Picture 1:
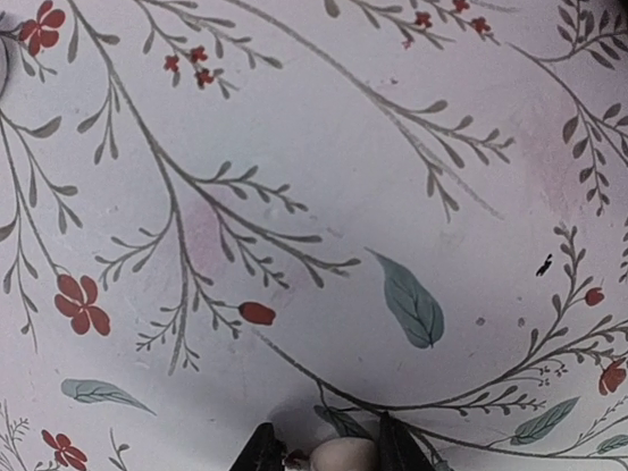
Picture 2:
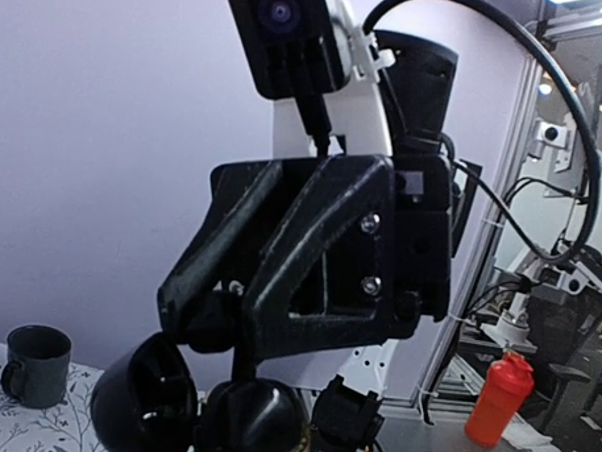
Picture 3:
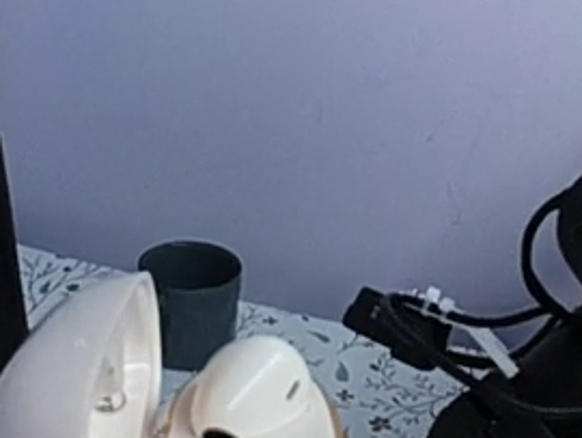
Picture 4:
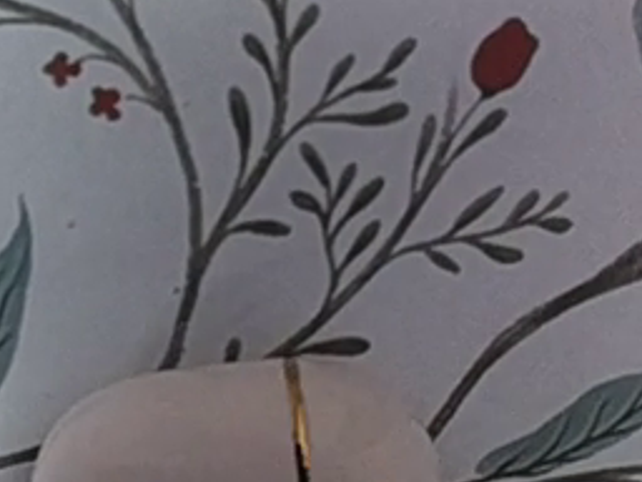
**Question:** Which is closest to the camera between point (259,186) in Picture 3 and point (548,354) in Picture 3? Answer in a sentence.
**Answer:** It's point (548,354) in Picture 3.

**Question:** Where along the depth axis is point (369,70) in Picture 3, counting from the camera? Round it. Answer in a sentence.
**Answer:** I'd estimate 27 in.

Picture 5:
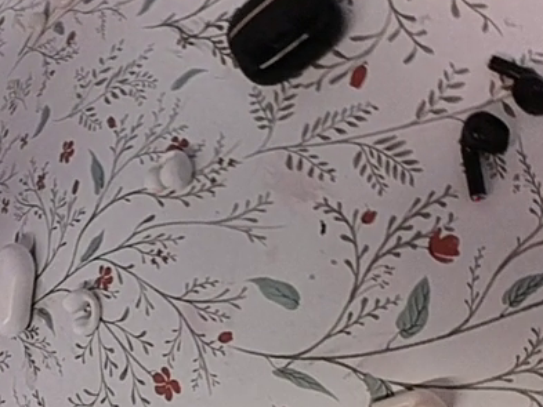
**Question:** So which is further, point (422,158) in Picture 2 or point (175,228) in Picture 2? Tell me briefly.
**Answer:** point (175,228) in Picture 2

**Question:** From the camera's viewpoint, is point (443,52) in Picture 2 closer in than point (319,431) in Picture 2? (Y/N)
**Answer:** Y

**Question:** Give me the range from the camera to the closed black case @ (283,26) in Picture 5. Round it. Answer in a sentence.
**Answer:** I'd estimate 7 in.

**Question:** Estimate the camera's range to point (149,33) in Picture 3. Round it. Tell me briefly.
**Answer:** Somewhere near 29 in.

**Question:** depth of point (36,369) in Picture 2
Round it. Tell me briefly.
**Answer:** Looks like 19 in.

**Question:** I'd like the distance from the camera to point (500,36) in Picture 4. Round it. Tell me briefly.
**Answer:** About 4 in.

